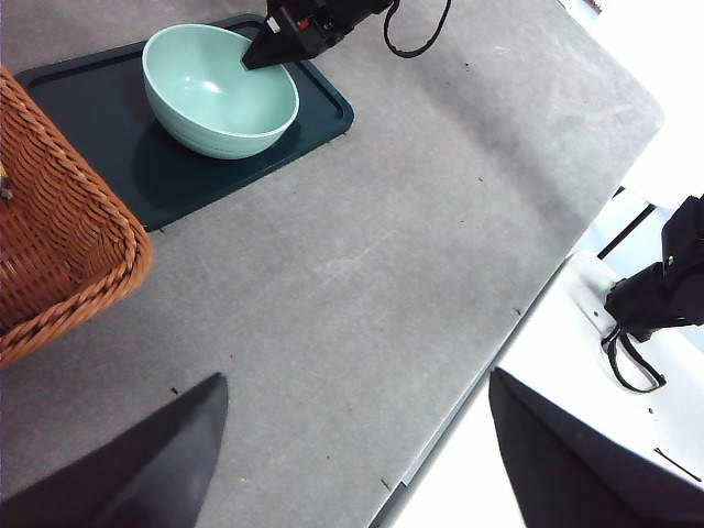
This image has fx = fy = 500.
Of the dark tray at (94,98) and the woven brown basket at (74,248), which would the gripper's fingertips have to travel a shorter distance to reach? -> the woven brown basket
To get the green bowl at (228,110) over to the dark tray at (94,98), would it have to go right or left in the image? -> left
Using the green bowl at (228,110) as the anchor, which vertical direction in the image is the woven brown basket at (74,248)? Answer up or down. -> down
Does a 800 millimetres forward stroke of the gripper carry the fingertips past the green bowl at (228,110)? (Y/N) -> Y
